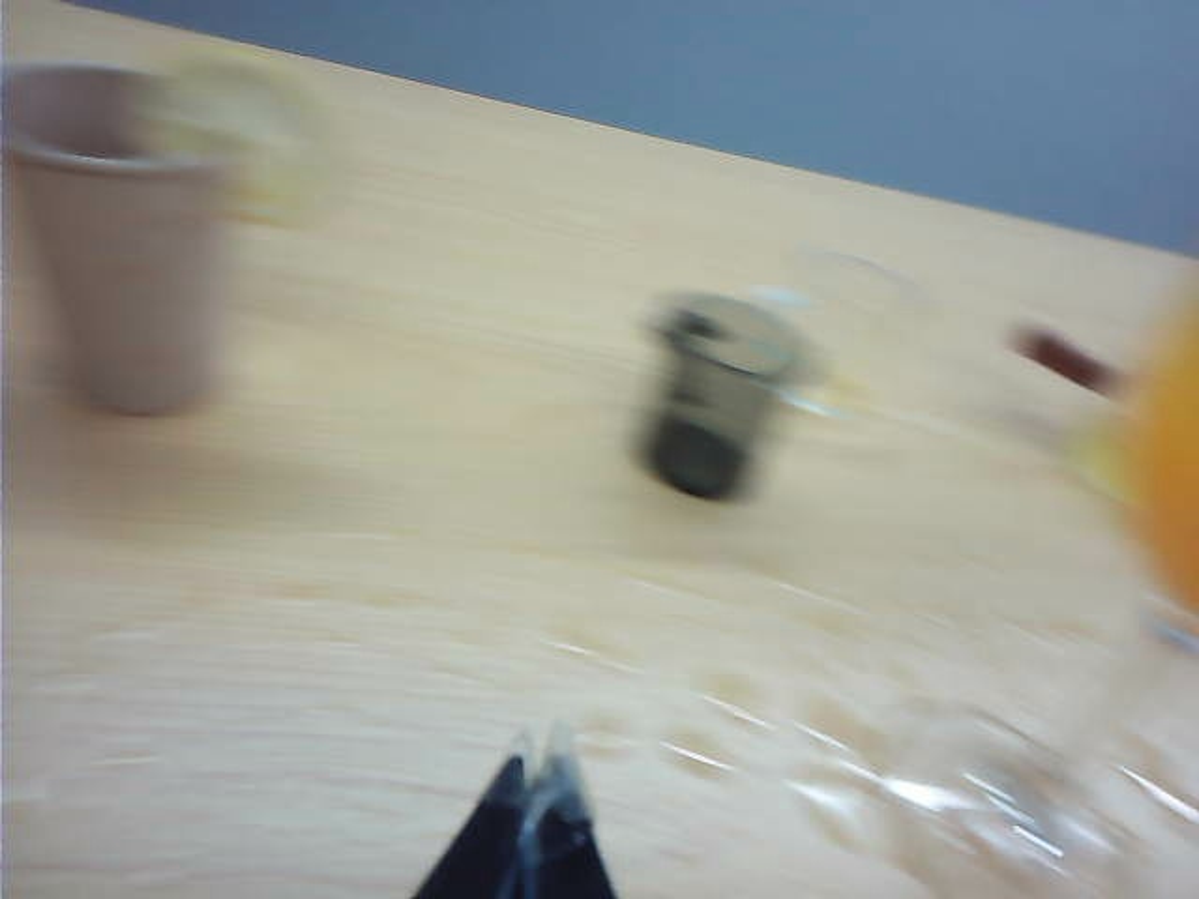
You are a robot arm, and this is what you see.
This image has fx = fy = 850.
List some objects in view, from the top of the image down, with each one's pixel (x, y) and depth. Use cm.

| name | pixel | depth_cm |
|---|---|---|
| lemon slice | [244, 109] | 24.8 |
| brown plastic cup | [130, 240] | 24.4 |
| clear glass | [864, 324] | 51.0 |
| dark red object | [1050, 351] | 45.6 |

